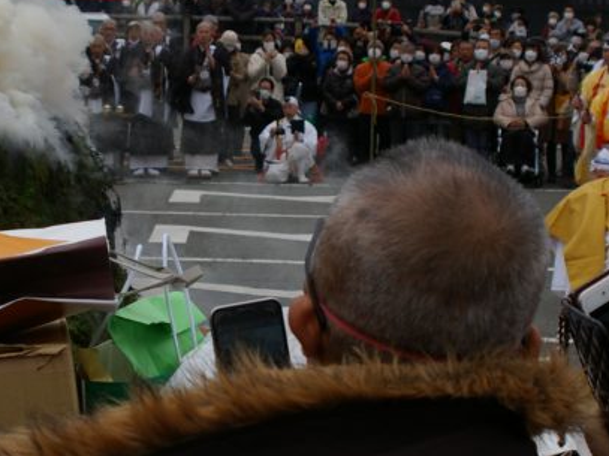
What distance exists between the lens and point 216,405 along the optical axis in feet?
4.79

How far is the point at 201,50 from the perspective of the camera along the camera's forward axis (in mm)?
17120

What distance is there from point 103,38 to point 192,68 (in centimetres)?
120

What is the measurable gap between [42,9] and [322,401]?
10.3 feet

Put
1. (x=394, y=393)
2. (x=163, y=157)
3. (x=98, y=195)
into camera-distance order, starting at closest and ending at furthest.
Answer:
(x=394, y=393) → (x=98, y=195) → (x=163, y=157)

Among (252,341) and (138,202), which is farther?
(138,202)

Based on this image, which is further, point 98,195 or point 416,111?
point 416,111

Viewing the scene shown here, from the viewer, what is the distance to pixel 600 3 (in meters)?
27.2

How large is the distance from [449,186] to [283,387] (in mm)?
332

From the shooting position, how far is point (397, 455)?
1445 mm

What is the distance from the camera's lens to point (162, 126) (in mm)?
16665

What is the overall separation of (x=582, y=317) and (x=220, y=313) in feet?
3.06

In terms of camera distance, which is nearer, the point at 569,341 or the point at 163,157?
the point at 569,341

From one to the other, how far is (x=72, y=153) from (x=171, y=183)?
12.0 m

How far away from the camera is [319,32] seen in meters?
20.8

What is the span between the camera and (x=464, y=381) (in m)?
1.50

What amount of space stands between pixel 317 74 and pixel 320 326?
1736 cm

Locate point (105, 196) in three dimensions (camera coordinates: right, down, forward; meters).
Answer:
(-0.63, -0.10, 4.18)

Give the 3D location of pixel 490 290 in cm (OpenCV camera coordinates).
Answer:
(22, 7, 162)

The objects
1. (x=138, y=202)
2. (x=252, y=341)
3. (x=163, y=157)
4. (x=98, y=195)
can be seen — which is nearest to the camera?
(x=252, y=341)

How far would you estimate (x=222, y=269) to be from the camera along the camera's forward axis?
10.8 meters

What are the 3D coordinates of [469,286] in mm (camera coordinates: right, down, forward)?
(195, 69, 1606)

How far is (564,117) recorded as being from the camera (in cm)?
1784
